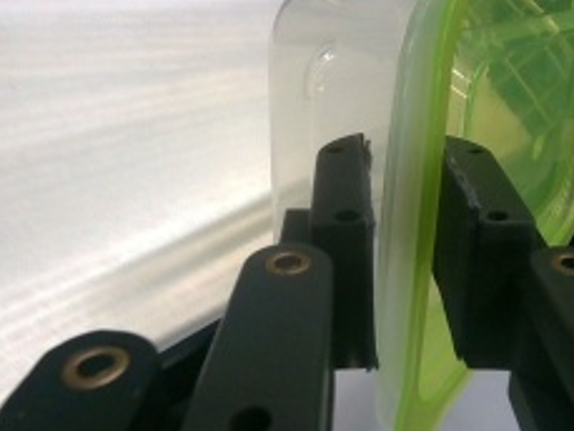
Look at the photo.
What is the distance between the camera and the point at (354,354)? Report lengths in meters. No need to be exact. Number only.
0.09
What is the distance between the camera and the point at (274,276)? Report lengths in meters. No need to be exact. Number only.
0.07
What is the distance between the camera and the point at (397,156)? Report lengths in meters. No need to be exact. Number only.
0.10
